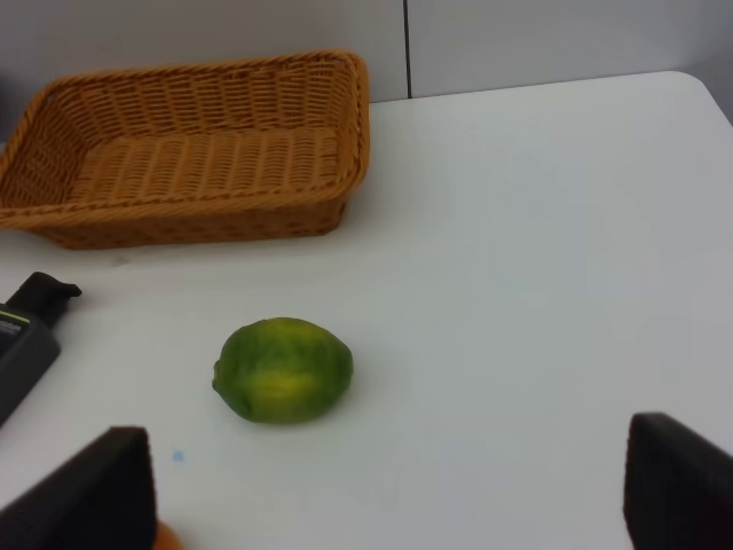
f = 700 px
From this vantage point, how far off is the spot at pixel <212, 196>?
50.1 cm.
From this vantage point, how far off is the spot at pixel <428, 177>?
58.5 cm.
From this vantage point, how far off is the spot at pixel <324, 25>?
62.1 cm.
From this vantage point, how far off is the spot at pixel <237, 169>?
60.4 cm.
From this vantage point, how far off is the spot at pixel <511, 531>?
37.4 cm.
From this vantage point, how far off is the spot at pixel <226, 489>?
40.5 cm.
